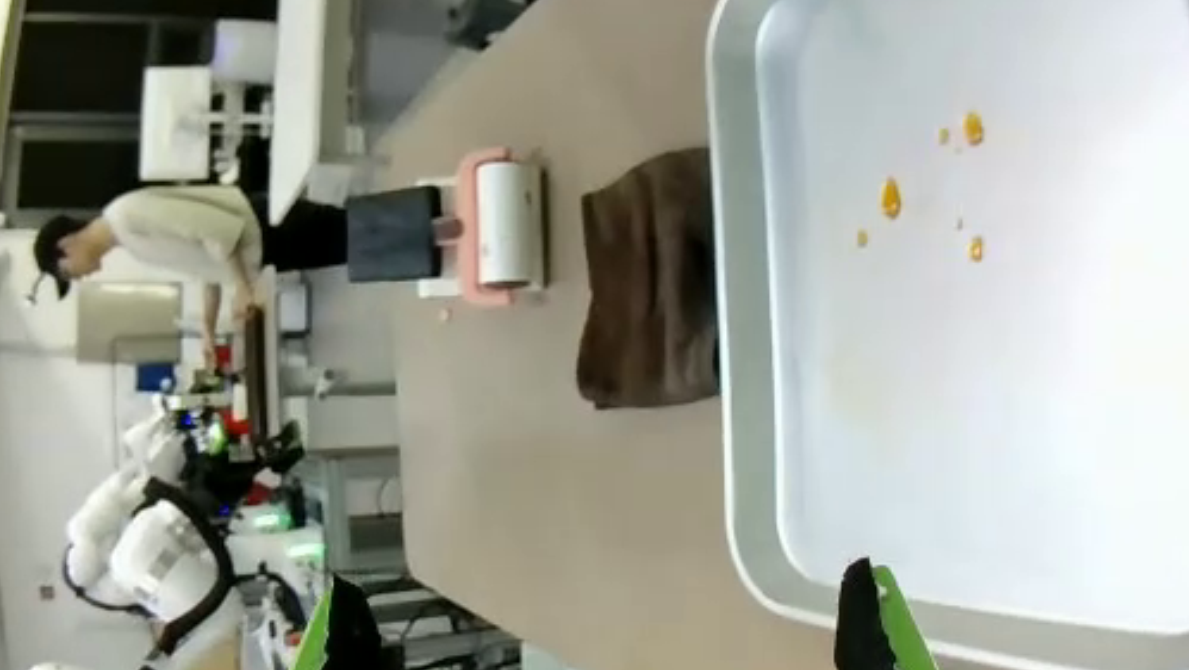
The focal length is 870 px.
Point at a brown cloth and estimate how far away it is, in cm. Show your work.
Pixel: (649, 349)
Edges: (640, 165), (649, 405)
Size in pixels = sqrt((649 - 640)^2 + (405 - 165)^2) = 240 px
Real size: about 16.3 cm
Distance from the camera = focal length * real size / size in pixels = 870 * 16.3 / 240 = 59.1 cm
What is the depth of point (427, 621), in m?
2.277
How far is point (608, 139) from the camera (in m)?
0.657
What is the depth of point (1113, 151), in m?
0.294
